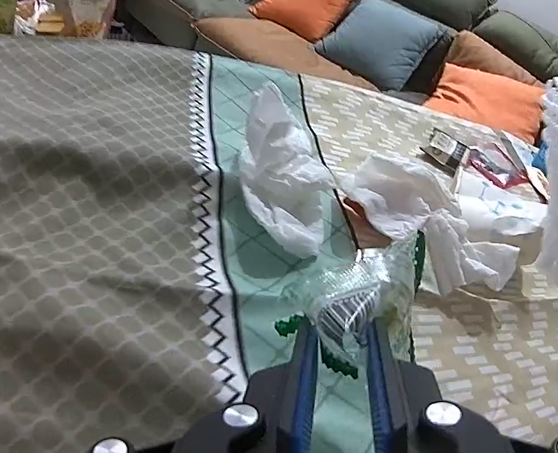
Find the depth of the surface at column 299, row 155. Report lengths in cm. 24.4 centimeters.
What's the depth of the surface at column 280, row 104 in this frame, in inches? 9.3 inches.
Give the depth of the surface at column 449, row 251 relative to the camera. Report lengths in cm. 22.2 centimeters.
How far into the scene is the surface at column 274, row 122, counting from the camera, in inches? 9.5 inches.
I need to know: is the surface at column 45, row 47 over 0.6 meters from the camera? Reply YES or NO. NO.
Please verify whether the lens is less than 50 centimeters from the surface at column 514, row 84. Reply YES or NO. NO.
